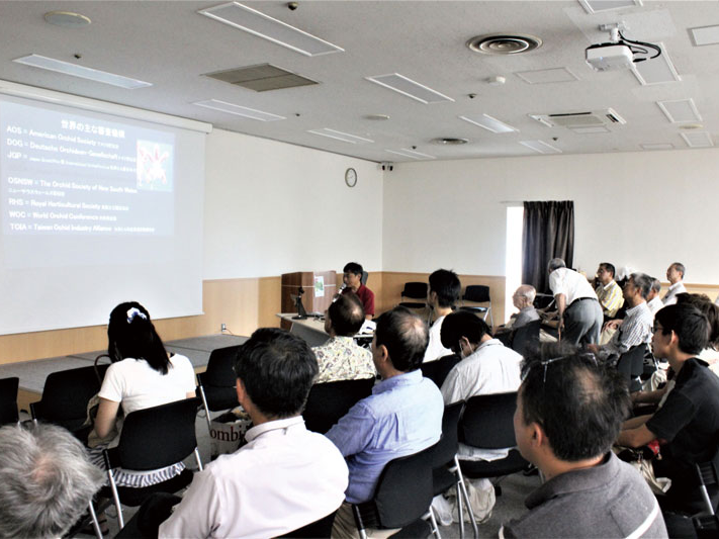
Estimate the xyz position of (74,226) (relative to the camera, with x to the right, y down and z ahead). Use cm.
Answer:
(-314, -48, 656)

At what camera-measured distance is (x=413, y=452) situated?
248 centimetres

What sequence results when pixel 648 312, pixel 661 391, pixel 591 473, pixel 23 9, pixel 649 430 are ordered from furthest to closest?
pixel 648 312
pixel 23 9
pixel 661 391
pixel 649 430
pixel 591 473

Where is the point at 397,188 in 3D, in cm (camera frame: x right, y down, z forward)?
(78, -163, 1201)

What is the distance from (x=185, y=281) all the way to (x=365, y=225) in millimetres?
4614

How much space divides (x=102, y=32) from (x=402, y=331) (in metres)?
3.50

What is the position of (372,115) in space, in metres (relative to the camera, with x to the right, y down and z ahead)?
(0.16, -1.90, 7.35)

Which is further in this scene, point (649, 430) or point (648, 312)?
point (648, 312)

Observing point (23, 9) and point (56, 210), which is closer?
point (23, 9)

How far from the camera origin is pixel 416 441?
2474mm

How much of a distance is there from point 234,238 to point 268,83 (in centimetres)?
332

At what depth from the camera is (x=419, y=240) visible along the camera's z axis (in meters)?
11.8

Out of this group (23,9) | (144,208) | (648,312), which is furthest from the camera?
(144,208)

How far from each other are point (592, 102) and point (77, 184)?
569 cm

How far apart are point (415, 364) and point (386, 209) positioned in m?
9.66

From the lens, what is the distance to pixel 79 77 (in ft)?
18.9

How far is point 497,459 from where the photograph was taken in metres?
3.25

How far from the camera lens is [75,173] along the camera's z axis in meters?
6.49

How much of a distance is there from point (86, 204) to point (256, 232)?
2848 mm

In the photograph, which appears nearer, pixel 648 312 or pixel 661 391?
pixel 661 391

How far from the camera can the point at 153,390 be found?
2897 millimetres

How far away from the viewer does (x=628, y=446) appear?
267cm

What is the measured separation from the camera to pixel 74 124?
6.50 m
